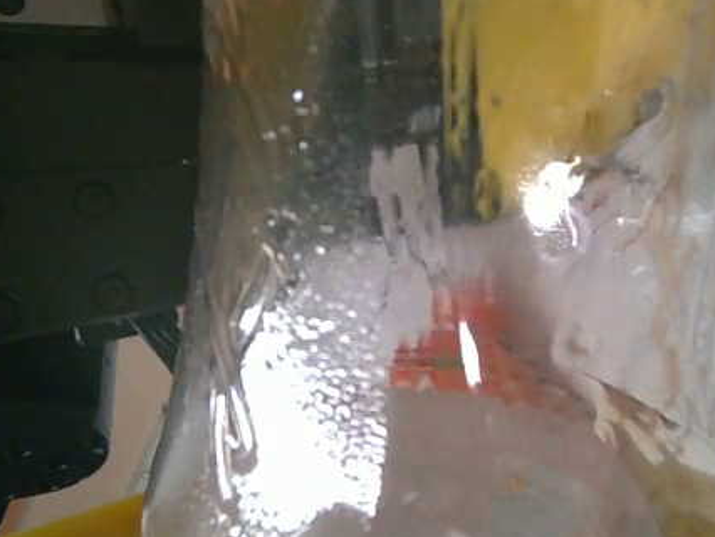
* **the surface at (103,229) distance from the surface at (54,198) (inches):** 0.3
* **camera-to-surface at (141,254) distance (inches):** 4.3
* **3D distance between the surface at (84,205) and the surface at (78,420) (inches):** 4.6
* **depth reading for the surface at (84,205) (inches):** 4.1
* **the surface at (54,198) z-depth (inches):** 4.0
